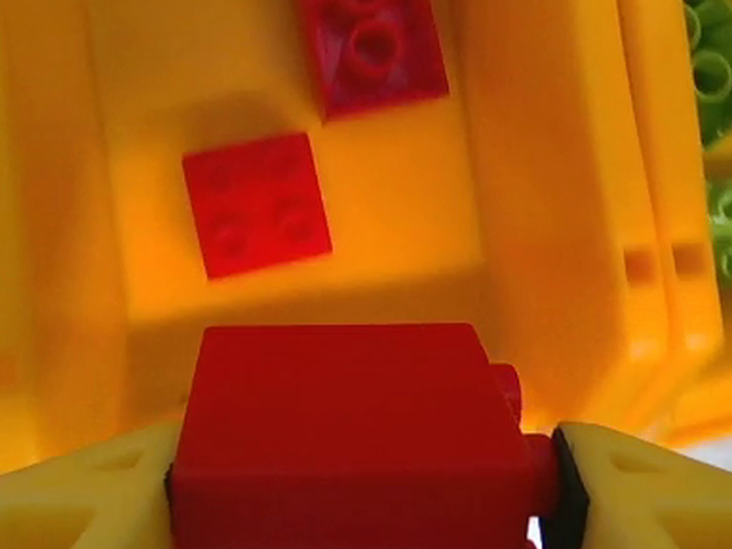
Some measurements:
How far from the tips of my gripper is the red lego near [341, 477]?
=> Looks like 1.9 centimeters.
